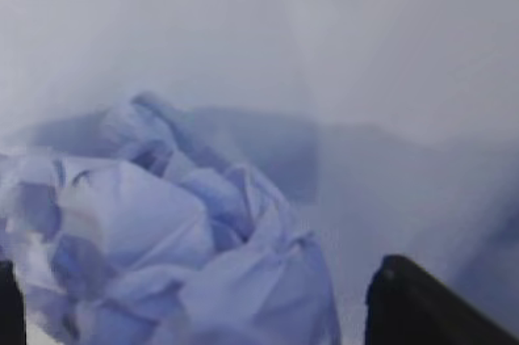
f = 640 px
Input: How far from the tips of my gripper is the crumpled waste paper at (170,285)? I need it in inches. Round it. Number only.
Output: 1
